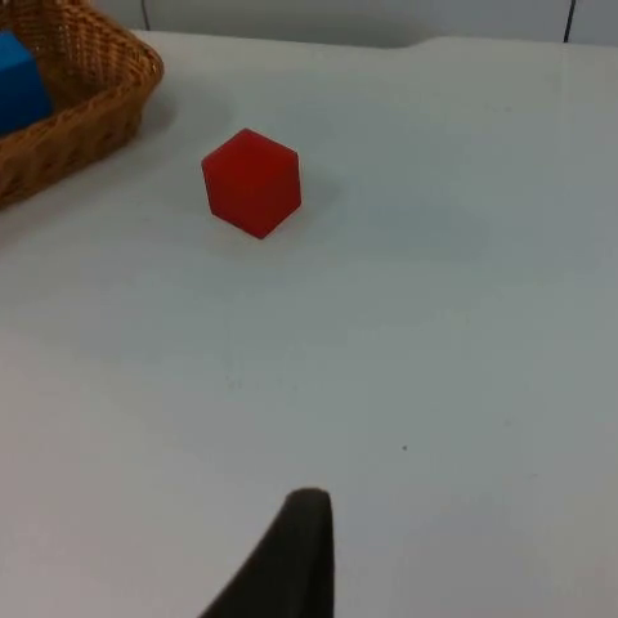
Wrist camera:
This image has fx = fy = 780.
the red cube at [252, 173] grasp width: 3in.
